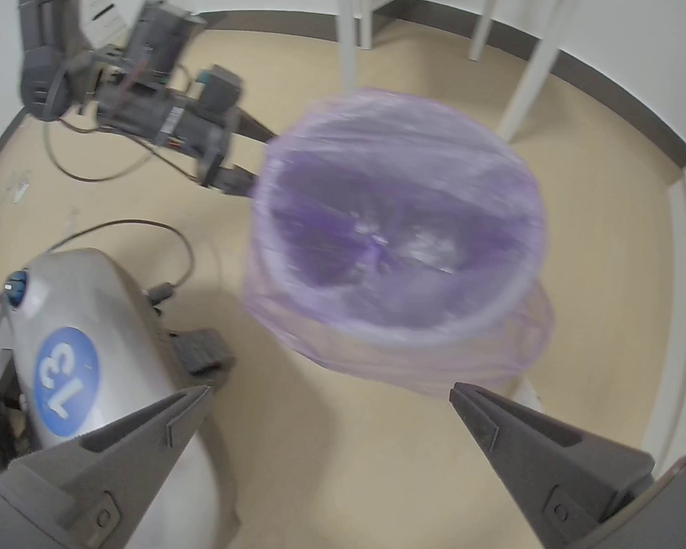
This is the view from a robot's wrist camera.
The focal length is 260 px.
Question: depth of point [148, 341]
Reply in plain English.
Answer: In camera coordinates, point [148, 341] has a depth of 19.1 centimeters.

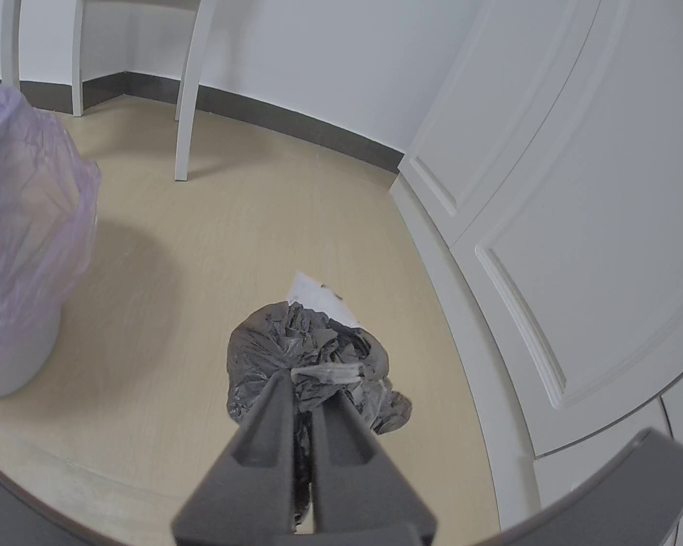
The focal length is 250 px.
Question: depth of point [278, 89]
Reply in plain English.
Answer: In camera coordinates, point [278, 89] has a depth of 70.5 centimeters.

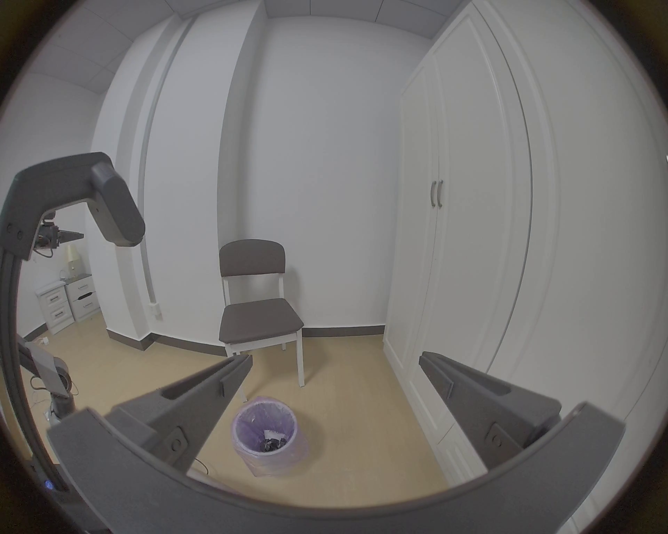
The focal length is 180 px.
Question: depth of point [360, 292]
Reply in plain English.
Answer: In camera coordinates, point [360, 292] has a depth of 134.7 centimeters.

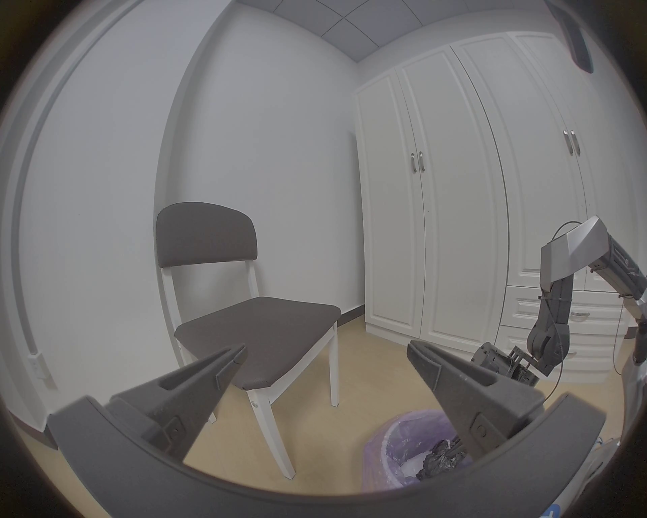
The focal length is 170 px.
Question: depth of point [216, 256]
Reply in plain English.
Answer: In camera coordinates, point [216, 256] has a depth of 52.3 centimeters.

